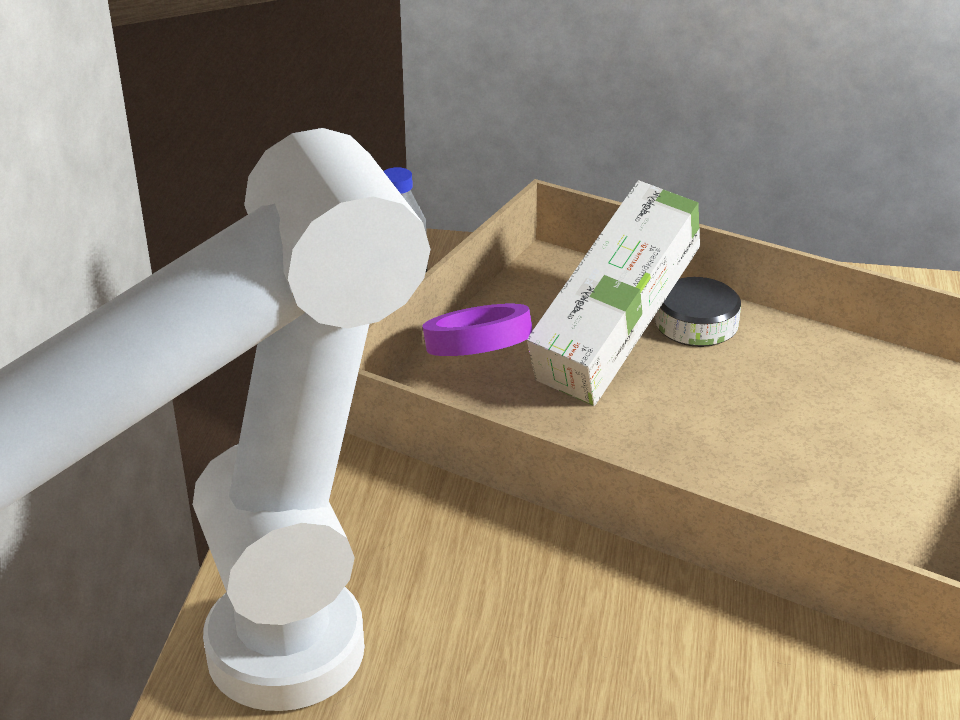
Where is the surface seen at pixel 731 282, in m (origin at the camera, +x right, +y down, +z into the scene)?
(0.265, -0.082, 1.511)

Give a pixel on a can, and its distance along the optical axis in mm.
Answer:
[699, 312], 1432 mm

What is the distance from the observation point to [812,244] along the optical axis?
1906 millimetres

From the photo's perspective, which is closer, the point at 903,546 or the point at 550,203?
the point at 903,546

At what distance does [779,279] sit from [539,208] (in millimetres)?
282

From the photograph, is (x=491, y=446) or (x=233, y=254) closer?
(x=233, y=254)

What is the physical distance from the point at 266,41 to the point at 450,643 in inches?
120.65

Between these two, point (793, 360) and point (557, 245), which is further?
point (557, 245)

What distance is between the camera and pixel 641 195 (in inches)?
55.51

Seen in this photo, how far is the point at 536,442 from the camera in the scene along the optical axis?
3.985ft

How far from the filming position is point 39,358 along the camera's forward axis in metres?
0.845

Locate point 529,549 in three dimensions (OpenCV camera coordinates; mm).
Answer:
(42, 160, 1208)

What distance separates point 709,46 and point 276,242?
1034 mm

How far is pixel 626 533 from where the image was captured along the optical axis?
1215mm

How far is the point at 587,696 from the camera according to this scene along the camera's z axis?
3.533 ft

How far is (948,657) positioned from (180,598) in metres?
1.174

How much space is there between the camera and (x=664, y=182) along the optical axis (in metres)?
1.890

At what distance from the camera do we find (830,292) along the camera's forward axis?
145.5cm
